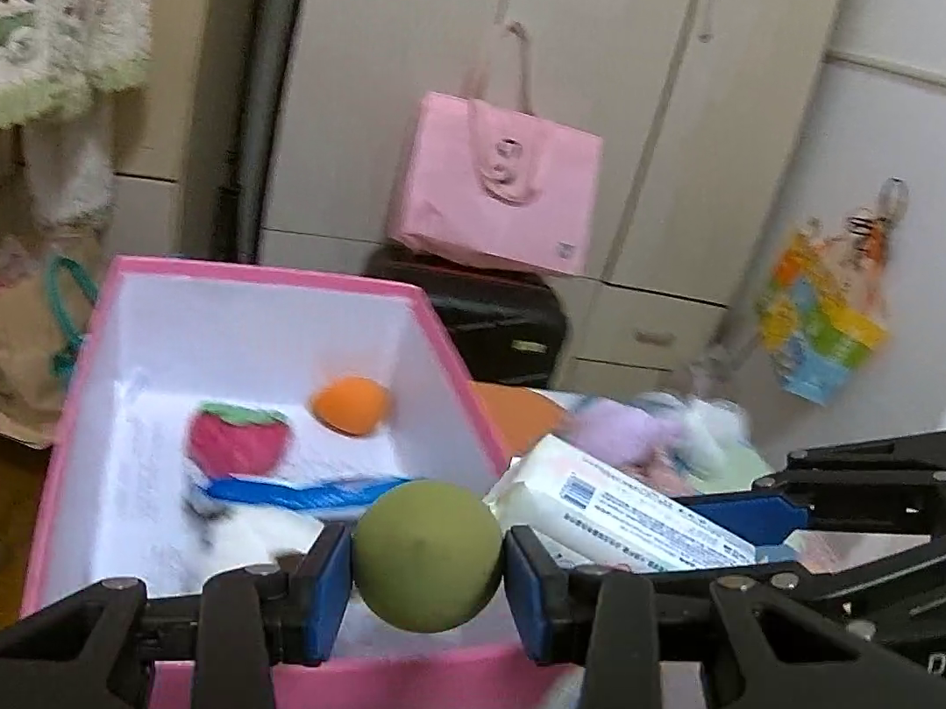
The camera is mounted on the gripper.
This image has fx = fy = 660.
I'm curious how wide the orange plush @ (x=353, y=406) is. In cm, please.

5.0

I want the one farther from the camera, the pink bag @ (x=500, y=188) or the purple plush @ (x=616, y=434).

pink bag

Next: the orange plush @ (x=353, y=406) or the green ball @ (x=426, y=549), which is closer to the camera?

green ball

